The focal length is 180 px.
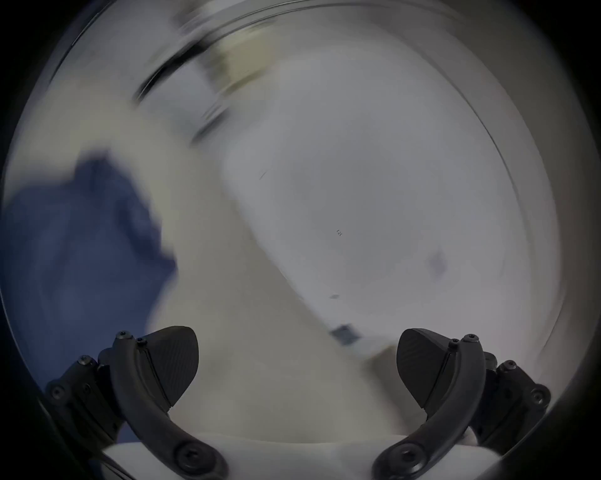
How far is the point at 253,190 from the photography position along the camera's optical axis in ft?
3.888

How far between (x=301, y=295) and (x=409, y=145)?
1.386m

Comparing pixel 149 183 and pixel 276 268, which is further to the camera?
pixel 276 268

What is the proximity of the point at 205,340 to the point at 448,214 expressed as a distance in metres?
1.619

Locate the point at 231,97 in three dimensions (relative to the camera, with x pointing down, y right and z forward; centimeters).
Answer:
(-127.2, -60.9, 115.3)

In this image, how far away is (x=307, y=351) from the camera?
621 millimetres

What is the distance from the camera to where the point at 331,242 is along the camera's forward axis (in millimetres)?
1165

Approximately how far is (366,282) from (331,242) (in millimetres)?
369

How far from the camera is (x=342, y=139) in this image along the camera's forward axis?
1115 mm

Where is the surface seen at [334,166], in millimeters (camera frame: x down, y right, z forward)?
(-508, 229, 1134)

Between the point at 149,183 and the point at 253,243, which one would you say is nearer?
the point at 149,183

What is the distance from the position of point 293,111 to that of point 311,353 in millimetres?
1534

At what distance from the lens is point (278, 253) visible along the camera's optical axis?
119.4 cm

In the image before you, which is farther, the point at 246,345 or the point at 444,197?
the point at 444,197

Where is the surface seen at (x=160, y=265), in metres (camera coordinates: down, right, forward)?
(0.058, -0.328, 0.331)

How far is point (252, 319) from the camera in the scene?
1.691 feet

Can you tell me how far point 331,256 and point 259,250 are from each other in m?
0.468

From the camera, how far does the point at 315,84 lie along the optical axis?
43.01 inches

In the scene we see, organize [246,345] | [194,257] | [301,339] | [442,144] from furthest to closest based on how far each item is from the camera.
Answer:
1. [442,144]
2. [301,339]
3. [194,257]
4. [246,345]

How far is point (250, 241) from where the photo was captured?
1.010m

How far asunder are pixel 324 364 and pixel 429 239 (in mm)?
1114

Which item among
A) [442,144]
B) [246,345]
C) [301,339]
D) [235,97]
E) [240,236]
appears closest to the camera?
[246,345]

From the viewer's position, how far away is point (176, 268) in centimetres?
38.0
